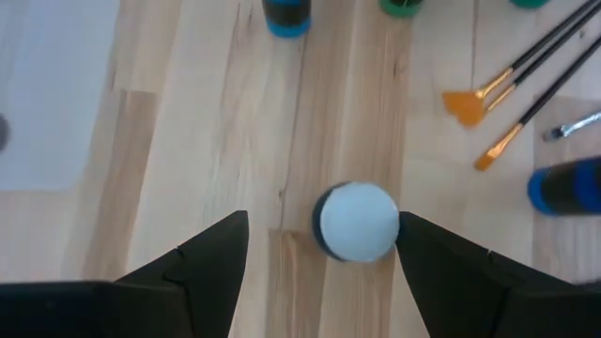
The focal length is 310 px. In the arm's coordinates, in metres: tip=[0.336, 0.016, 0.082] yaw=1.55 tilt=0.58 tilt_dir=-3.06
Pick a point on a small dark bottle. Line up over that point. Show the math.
Small dark bottle: pixel (564, 186)
Spot straight below the gripper: (330, 225)
Offset right in the picture ≈ 0.137 m
Offset up in the picture ≈ 0.025 m
Picture right, in the arm's axes = (cos(yaw), sin(yaw)) = (cos(1.55), sin(1.55)) = (0.021, 1.000)
Picture up, in the arm's axes = (-sin(yaw), cos(yaw)) = (-1.000, 0.021)
Move = offset right × picture right + offset up × picture up = 0.137 × (0.021, 1.000) + 0.025 × (-1.000, 0.021) = (-0.022, 0.138) m
New position = tip + move = (0.336, 0.016) + (-0.022, 0.138) = (0.314, 0.154) m
Length of the move = √((-0.022)² + 0.138²) = 0.140 m
Lined up before moving (within 0.02 m)? 0.140 ≥ 0.02, so no
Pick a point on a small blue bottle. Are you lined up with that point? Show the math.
Small blue bottle: pixel (280, 18)
Spot straight below the gripper: (330, 225)
Offset right in the picture ≈ -0.030 m
Offset up in the picture ≈ 0.141 m
Picture right, in the arm's axes = (cos(yaw), sin(yaw)) = (cos(1.55), sin(1.55)) = (0.021, 1.000)
Picture up, in the arm's axes = (-sin(yaw), cos(yaw)) = (-1.000, 0.021)
Move = offset right × picture right + offset up × picture up = -0.030 × (0.021, 1.000) + 0.141 × (-1.000, 0.021) = (-0.142, -0.027) m
New position = tip + move = (0.336, 0.016) + (-0.142, -0.027) = (0.194, -0.011) m
Length of the move = √((-0.142)² + (-0.027)²) = 0.145 m
Lined up (within 0.02 m)? 0.145 ≥ 0.02, so no
